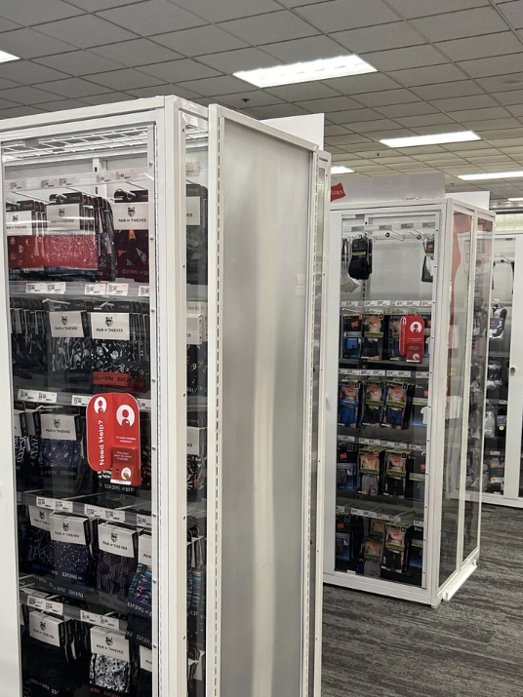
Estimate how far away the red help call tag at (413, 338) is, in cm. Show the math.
Endpoints: (413, 314), (411, 362)
Real size ≈ 27.9 cm
Size in the image = sqrt((413 - 411)^2 + (362 - 314)^2) = 48 px
Focal length ≈ 730 px
Depth = focal length * real size / size in the image = 730 * 27.9 / 48 = 424.3 cm
